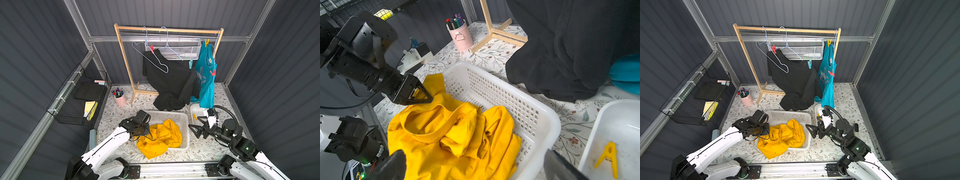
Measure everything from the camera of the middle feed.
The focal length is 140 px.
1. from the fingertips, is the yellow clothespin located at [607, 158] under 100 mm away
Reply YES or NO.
NO
